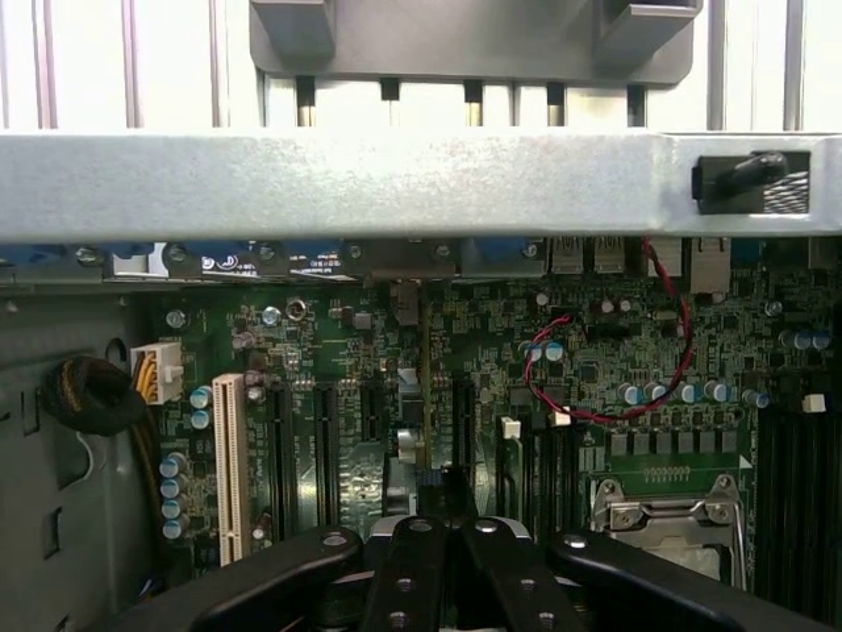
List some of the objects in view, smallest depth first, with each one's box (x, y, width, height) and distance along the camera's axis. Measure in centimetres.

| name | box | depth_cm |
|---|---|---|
| black metal latch | [692, 151, 117, 64] | 7.8 |
| silver metal bar | [0, 128, 842, 116] | 7.8 |
| black cable bundle | [42, 356, 105, 80] | 17.6 |
| white power connector | [130, 342, 54, 64] | 21.1 |
| white power connector | [501, 416, 20, 24] | 21.7 |
| white power connector | [549, 411, 23, 16] | 21.8 |
| white power connector | [803, 394, 23, 19] | 22.4 |
| gray plastic bracket | [250, 0, 454, 86] | 22.7 |
| green computer motherboard | [154, 262, 685, 328] | 23.1 |
| silver metal bar | [32, 0, 26, 129] | 23.7 |
| silver metal bar | [121, 0, 21, 128] | 23.8 |
| silver metal bar | [208, 0, 22, 128] | 24.1 |
| silver metal bar | [706, 0, 20, 130] | 25.2 |
| silver metal bar | [783, 0, 22, 130] | 25.5 |

